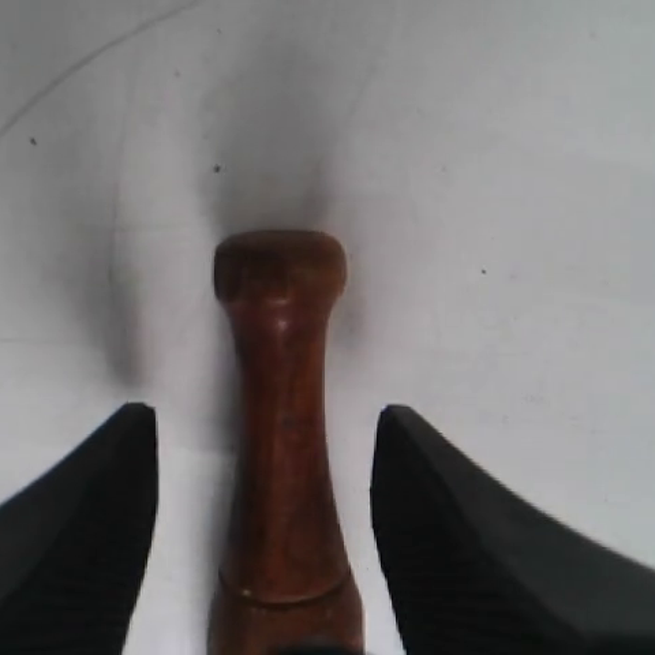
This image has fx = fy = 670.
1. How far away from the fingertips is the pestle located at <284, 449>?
Approx. 1.0 centimetres.
